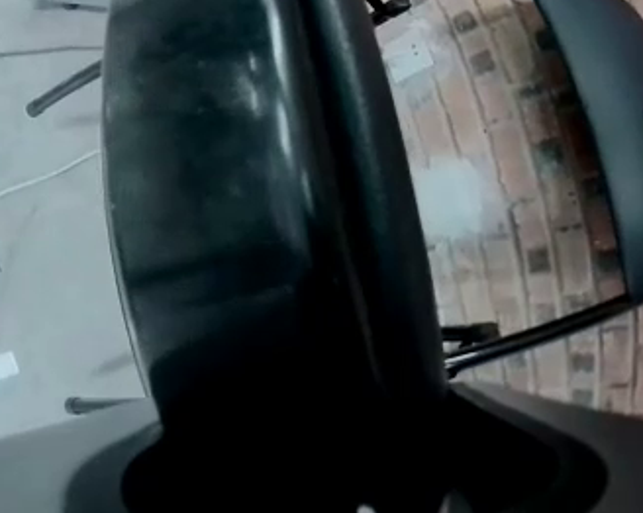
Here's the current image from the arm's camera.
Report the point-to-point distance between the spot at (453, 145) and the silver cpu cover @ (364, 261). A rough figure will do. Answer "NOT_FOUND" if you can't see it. NOT_FOUND
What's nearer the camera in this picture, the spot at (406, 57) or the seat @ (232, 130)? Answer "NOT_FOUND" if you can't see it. The seat @ (232, 130) is in front.
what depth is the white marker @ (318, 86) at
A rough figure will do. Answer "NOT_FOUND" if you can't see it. NOT_FOUND
